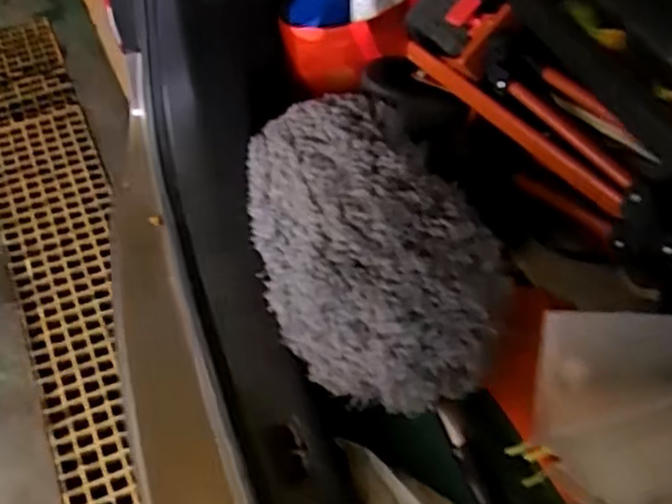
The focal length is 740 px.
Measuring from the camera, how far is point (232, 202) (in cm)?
95.8

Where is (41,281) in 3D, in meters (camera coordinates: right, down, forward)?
(-0.693, 0.070, 1.781)

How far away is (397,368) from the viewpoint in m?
0.714

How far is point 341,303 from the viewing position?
2.475 feet

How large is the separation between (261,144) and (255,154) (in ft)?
0.052

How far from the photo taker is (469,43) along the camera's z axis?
1.027 metres

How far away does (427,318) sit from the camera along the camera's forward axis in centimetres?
71.3

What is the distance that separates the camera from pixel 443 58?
42.21 inches

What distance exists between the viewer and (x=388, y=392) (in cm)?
74.4

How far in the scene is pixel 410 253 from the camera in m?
0.758

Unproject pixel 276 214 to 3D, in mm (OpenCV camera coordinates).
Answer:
(-72, -45, 908)

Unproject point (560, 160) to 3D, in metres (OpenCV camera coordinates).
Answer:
(0.296, -0.120, 0.961)

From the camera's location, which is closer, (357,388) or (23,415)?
(357,388)

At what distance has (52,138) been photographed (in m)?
2.007

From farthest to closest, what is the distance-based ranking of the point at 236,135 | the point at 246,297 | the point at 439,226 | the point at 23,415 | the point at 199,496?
the point at 23,415
the point at 199,496
the point at 236,135
the point at 246,297
the point at 439,226

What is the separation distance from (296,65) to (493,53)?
1.024ft

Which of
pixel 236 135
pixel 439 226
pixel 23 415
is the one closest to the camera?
pixel 439 226

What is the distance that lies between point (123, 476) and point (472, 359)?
994mm

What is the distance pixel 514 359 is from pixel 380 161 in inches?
11.67

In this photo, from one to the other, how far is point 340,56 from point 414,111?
6.68 inches

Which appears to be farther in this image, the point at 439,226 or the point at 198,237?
the point at 198,237

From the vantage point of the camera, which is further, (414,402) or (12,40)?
(12,40)

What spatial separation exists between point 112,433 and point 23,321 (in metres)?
0.385
